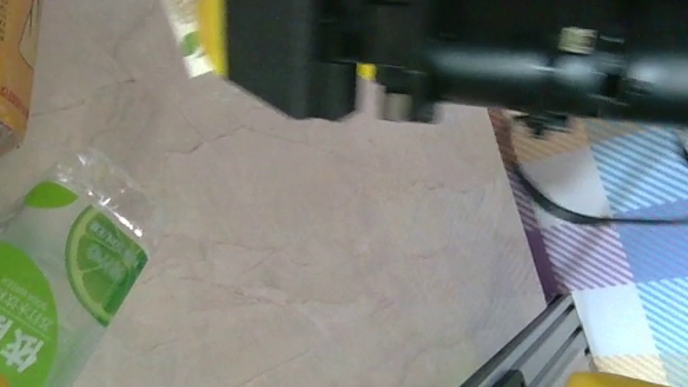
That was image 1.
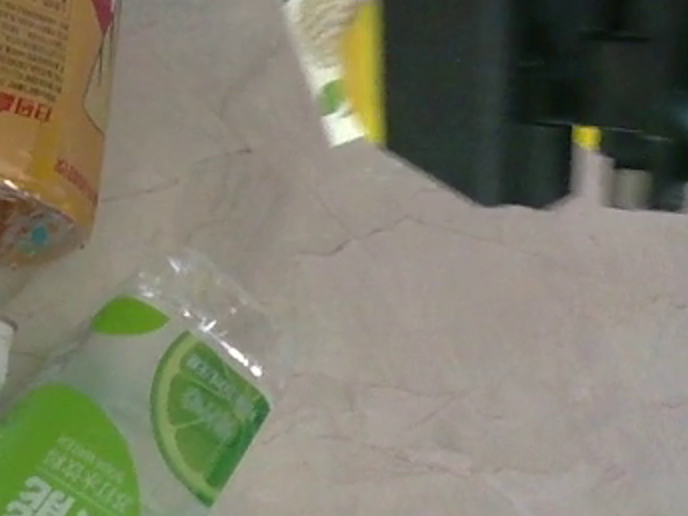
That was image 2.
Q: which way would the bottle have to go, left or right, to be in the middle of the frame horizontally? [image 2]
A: right
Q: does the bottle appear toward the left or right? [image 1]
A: left
